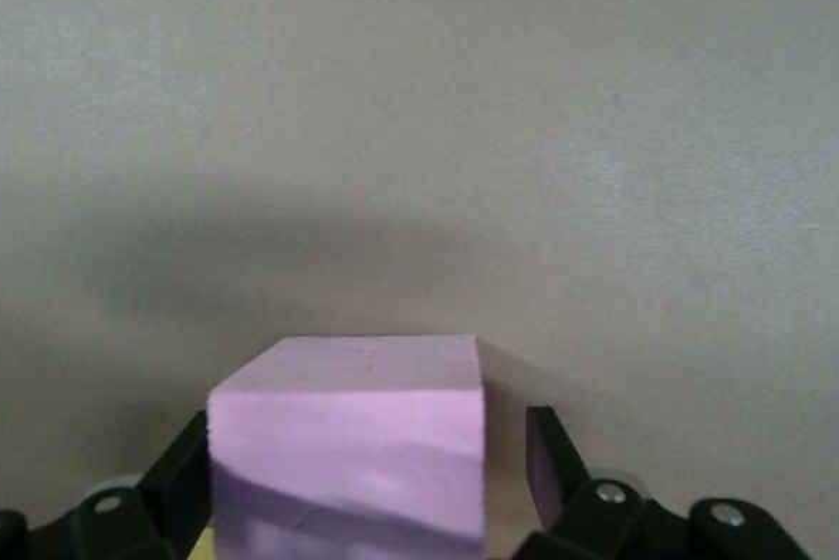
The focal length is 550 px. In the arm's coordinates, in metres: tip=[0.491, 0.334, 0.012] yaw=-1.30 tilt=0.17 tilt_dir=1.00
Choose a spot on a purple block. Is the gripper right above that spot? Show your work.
Purple block: pixel (348, 439)
Going straight down, the gripper lands at: (377, 421)
Gap right in the picture ≈ 0.000 m
Gap up in the picture ≈ 0.009 m, after correcting for the viewing angle (in raw pixels, the point is below the landing spot)
Picture right, in the arm's axes = (cos(yaw), sin(yaw)) = (cos(-1.30), sin(-1.30)) = (0.267, -0.964)
Picture up, in the arm's axes = (-sin(yaw), cos(yaw)) = (0.964, 0.267)
Move = gap right × picture right + gap up × picture up = 0.000 × (0.267, -0.964) + 0.009 × (0.964, 0.267) = (0.009, 0.002) m
New position = tip + move = (0.491, 0.334) + (0.009, 0.002) = (0.500, 0.336) m
Length of the move = √(0.009² + 0.002²) = 0.009 m
Lined up (within 0.02 m)? 0.009 < 0.02, so yes
